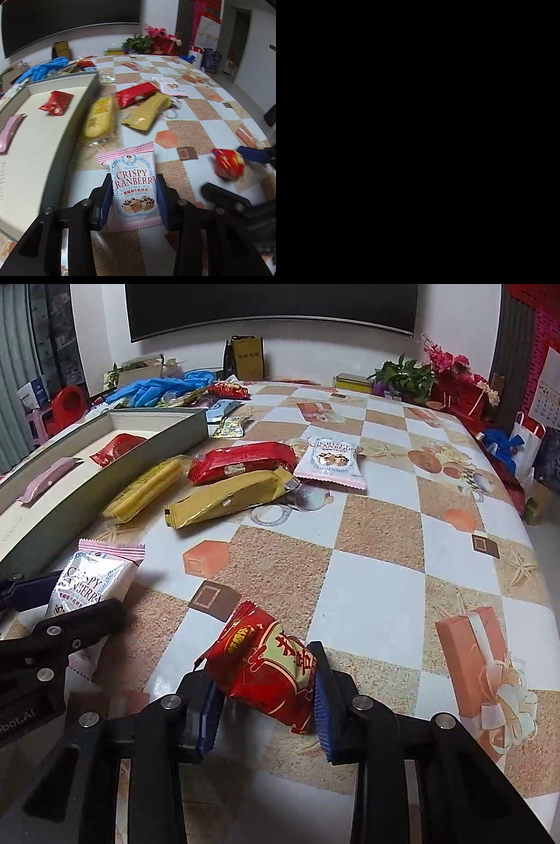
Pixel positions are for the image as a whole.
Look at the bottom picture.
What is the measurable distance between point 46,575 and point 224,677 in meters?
0.133

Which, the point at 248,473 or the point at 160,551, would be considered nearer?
the point at 160,551

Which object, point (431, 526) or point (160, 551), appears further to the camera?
point (431, 526)

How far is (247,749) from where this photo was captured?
0.316 feet

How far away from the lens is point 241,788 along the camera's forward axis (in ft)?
0.278

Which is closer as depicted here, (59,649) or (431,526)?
(59,649)

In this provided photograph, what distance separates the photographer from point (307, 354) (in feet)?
4.110

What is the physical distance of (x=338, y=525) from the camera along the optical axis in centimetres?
18.7

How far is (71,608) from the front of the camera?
0.386ft

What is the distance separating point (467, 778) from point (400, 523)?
173 millimetres

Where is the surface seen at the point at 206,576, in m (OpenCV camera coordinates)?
(-0.042, 0.007, 0.156)

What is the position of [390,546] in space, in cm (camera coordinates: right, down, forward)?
(7.2, -1.2, 17.3)

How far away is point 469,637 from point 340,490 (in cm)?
14.5

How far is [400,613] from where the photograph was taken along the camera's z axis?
141 mm

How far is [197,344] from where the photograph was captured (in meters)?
1.369

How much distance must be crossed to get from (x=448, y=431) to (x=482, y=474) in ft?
0.443

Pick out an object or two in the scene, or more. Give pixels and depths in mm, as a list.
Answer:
- cranberry packet (93, 582): 127 mm
- checkered table (379, 564): 164 mm

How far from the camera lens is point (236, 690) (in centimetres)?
8.2
